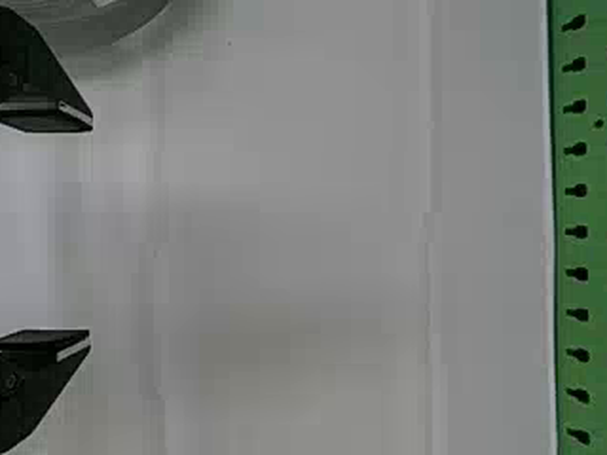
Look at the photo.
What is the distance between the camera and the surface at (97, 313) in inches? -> Maybe 11.0in.
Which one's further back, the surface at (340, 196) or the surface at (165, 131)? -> The surface at (340, 196), I'd say.
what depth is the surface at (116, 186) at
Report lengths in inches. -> I'd estimate 11.3in.
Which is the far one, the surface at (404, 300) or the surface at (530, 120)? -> Probably the surface at (530, 120).
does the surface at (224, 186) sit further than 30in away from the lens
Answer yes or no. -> No.
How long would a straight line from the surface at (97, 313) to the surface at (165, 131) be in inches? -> Around 5.6in, point to point.
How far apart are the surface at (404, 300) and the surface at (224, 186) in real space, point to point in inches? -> I get 8.4in.
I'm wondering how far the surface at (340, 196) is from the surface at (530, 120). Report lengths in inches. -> Roughly 11.4in in a straight line.
